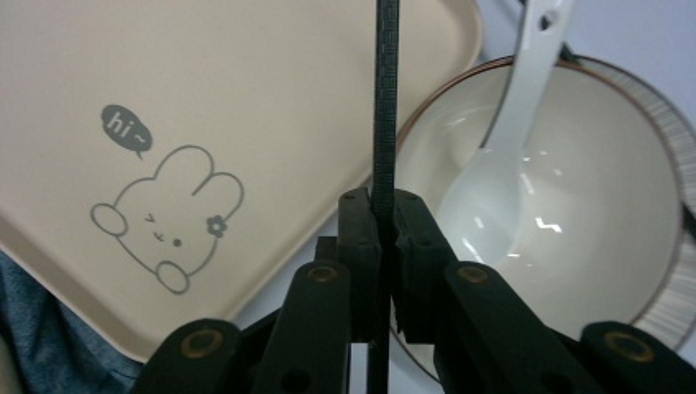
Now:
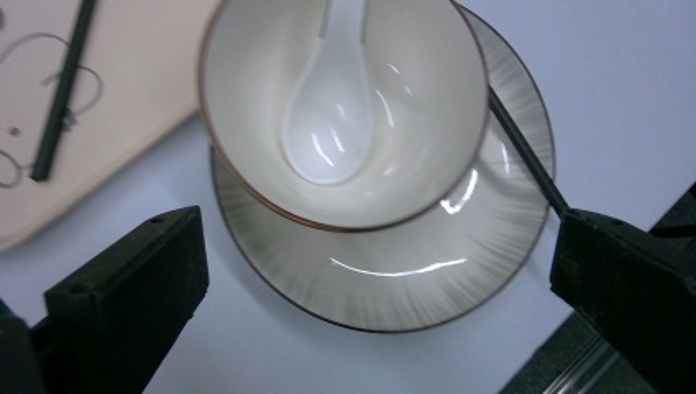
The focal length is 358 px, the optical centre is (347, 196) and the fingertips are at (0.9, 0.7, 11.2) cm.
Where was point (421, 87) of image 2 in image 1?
[575, 171]
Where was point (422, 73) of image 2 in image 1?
[580, 160]
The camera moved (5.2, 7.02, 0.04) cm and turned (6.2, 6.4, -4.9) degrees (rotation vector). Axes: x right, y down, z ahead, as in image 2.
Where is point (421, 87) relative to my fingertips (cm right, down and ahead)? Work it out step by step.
In image 1: (575, 171)
Lens distortion: small
With the camera's turn undone = (575, 171) rotated by (-6.2, -6.4, 4.9) degrees = (522, 227)
Shift in y = 227 − 87 = 140 px
Pixels from centre = 227 − 196 = 31 px
Depth = (focal length × move down − pixels from centre × move ahead) / shift = (358 × 7.02 − 31 × 0.04) / 140 = (2513.16 − 1.24) / 140 = 2511.92 / 140 = 17.9 cm
Right of the camera = (x − centre x) × depth / focal length = (421 − 347) × 17.9 / 358 = 3.7 cm
Down from the camera = (y − centre y) × depth / focal length = (87 − 196) × 17.9 / 358 = -5.5 cm
Offset = (right, down, depth) − fingertips = (3.7, -5.5, 17.9) − (0.9, 0.7, 11.2) = (2.8, -6.2, 6.7) cm
Between the fingers? no
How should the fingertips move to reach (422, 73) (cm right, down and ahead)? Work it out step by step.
In image 1: (580, 160)
Lens distortion: small
With the camera's turn undone = (580, 160) rotated by (-6.2, -6.4, 4.9) degrees = (527, 217)
Shift in y = 217 − 73 = 144 px
Pixels from centre = 217 − 196 = 21 px
Depth = (focal length × move down − pixels from centre × move ahead) / shift = (358 × 7.02 − 21 × 0.04) / 144 = (2513.16 − 0.84) / 144 = 2512.32 / 144 = 17.4 cm
Right of the camera = (x − centre x) × depth / focal length = (422 − 347) × 17.4 / 358 = 3.6 cm
Down from the camera = (y − centre y) × depth / focal length = (73 − 196) × 17.4 / 358 = -6.0 cm
Offset = (right, down, depth) − fingertips = (3.6, -6.0, 17.4) − (0.9, 0.7, 11.2) = (2.7, -6.7, 6.2) cm
Between the fingers? no
